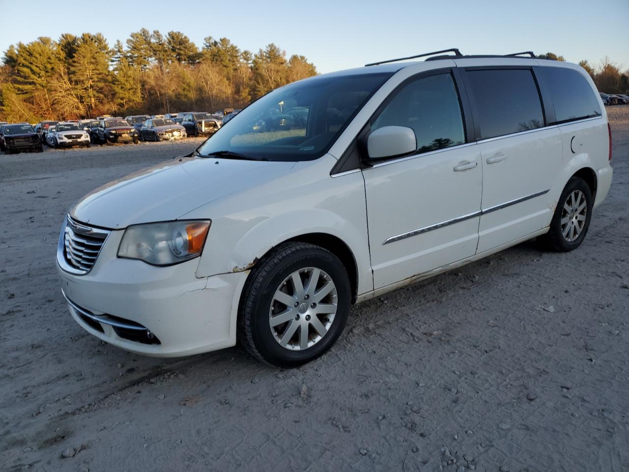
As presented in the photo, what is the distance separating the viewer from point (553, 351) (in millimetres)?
3082

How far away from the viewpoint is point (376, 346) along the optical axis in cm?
327

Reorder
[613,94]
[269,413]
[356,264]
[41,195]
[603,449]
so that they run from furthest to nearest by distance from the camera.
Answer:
1. [613,94]
2. [41,195]
3. [356,264]
4. [269,413]
5. [603,449]

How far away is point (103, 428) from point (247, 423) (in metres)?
0.77

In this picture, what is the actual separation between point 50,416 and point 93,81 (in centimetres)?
7952

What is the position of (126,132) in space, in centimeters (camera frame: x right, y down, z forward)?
(-1192, -656, 3064)

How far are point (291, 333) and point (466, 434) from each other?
3.70 feet

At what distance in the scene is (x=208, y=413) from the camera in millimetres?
2658

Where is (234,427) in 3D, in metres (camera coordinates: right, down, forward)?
(-0.42, 1.00, 2.53)

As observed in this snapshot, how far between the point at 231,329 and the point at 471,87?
2659mm

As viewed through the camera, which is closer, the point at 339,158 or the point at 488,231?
the point at 339,158

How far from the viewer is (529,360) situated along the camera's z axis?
3.00 metres

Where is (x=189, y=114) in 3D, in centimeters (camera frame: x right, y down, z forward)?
(-988, -957, 3819)

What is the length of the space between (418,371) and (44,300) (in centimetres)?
329

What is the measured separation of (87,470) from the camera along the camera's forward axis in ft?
7.45

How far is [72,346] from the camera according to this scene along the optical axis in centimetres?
345

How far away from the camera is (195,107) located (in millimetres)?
79750

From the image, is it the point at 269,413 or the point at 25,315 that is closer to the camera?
the point at 269,413

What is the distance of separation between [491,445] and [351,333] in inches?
53.7

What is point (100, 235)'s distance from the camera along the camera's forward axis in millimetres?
2793

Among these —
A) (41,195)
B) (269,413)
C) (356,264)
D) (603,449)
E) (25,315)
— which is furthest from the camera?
(41,195)

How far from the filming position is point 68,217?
3.29m
